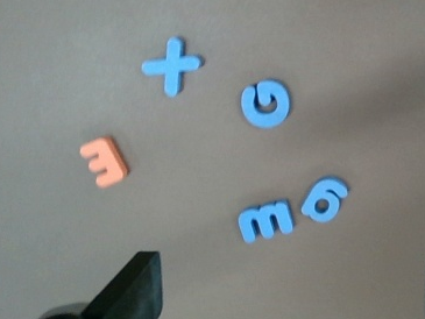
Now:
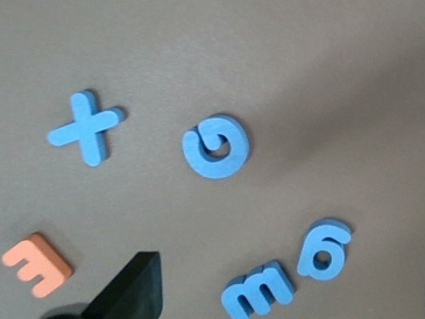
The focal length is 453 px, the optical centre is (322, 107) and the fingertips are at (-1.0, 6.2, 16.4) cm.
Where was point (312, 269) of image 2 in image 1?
[312, 211]
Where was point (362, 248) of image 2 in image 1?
[355, 203]
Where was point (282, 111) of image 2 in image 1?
[321, 88]
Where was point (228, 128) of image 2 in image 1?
[279, 91]
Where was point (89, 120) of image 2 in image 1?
[176, 61]
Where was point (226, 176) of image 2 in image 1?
[267, 126]
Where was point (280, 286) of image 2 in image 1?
[285, 219]
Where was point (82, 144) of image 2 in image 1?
[166, 78]
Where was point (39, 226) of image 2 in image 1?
[113, 131]
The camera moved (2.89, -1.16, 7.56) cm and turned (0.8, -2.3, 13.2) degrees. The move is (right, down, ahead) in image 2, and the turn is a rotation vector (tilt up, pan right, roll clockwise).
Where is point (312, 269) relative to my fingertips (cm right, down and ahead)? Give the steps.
Match in image 1: (312, 211)
Lens distortion: small
With the camera's turn undone = (312, 211) rotated by (-0.8, 2.3, -13.2) degrees = (355, 215)
Shift in y = 215 - 269 = -54 px
Pixels from centre = 215 - 107 = 108 px
Depth = (focal length * move down - pixels from centre * move ahead) / shift = (453 * (-1.16) - 108 * 7.56) / (-54) = (-525.48 - 816.48) / (-54) = -1341.96 / (-54) = 24.9 cm
Right of the camera = (x - centre x) * depth / focal length = (312 - 322) * 24.9 / 453 = -0.5 cm
Down from the camera = (y - centre y) * depth / focal length = (269 - 107) * 24.9 / 453 = 8.9 cm
From the fingertips = (right, down, depth) - fingertips = (-0.5, 8.9, 24.9) - (-1.0, 6.2, 16.4) = (0.5, 2.7, 8.5) cm
Would the fingertips close on that exact spot? no
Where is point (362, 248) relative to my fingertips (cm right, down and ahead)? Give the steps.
Match in image 1: (355, 203)
Lens distortion: small
With the camera's turn undone = (355, 203) rotated by (-0.8, 2.3, -13.2) degrees = (395, 198)
Shift in y = 198 - 248 = -50 px
Pixels from centre = 198 - 107 = 91 px
Depth = (focal length * move down - pixels from centre * move ahead) / shift = (453 * (-1.16) - 91 * 7.56) / (-50) = (-525.48 - 687.96) / (-50) = -1213.44 / (-50) = 24.3 cm
Right of the camera = (x - centre x) * depth / focal length = (362 - 322) * 24.3 / 453 = 2.1 cm
Down from the camera = (y - centre y) * depth / focal length = (248 - 107) * 24.3 / 453 = 7.6 cm
From the fingertips = (right, down, depth) - fingertips = (2.1, 7.6, 24.3) - (-1.0, 6.2, 16.4) = (3.1, 1.4, 7.9) cm
Would the fingertips close on that exact spot? no
